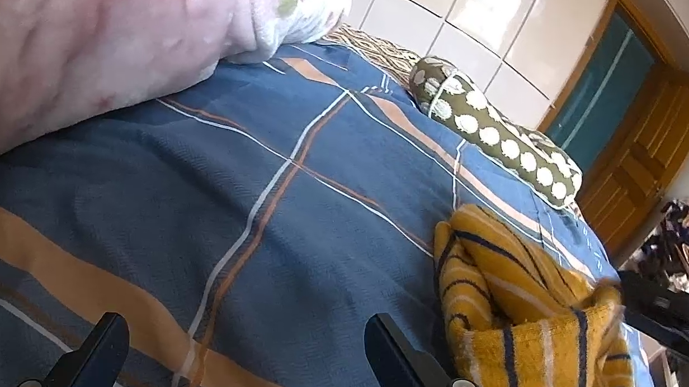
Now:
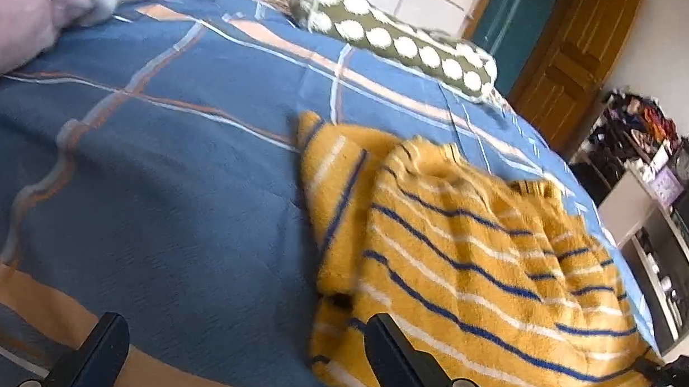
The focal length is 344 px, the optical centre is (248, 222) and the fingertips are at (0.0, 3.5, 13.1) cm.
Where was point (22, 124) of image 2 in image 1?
[199, 174]
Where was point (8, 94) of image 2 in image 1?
[177, 130]
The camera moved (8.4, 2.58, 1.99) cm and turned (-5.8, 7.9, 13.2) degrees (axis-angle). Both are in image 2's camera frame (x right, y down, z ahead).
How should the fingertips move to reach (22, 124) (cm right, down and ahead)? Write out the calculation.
Match in image 1: (199, 174)
Lens distortion: too large to triangulate
Depth ≈ 19.1 cm
Right of the camera ≈ -15.5 cm
Down from the camera ≈ -6.7 cm
From the fingertips = (right, down, depth) - fingertips = (-15.5, -6.7, 19.1) - (0.0, 3.5, 13.1) = (-15.5, -10.2, 6.0) cm
Between the fingers? no
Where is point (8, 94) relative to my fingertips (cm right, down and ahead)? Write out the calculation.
Match in image 1: (177, 130)
Lens distortion: too large to triangulate
Depth ≈ 20.7 cm
Right of the camera ≈ -18.8 cm
Down from the camera ≈ -10.0 cm
From the fingertips = (right, down, depth) - fingertips = (-18.8, -10.0, 20.7) - (0.0, 3.5, 13.1) = (-18.8, -13.5, 7.6) cm
Between the fingers? no
